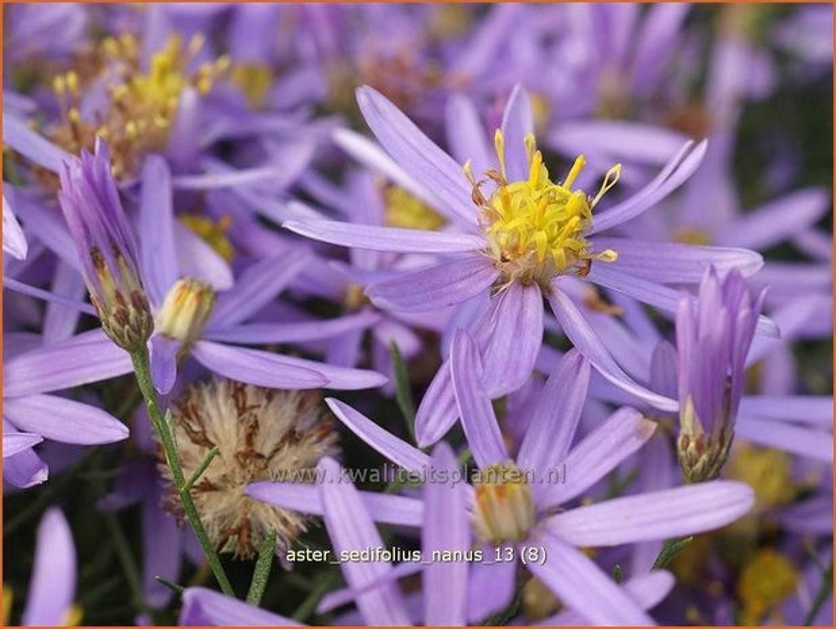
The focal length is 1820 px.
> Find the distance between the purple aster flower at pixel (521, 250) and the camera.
Approx. 10.7 cm.
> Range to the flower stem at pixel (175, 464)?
Approx. 9.7 cm.
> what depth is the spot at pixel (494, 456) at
Approx. 9.8 cm.
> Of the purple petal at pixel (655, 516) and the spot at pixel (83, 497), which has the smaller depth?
The purple petal at pixel (655, 516).
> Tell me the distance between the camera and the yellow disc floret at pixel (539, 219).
Approx. 10.8 cm.
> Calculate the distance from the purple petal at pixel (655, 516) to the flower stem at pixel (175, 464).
Approx. 2.6 cm.
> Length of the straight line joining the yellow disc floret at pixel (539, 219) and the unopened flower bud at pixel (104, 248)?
Approx. 2.6 cm.
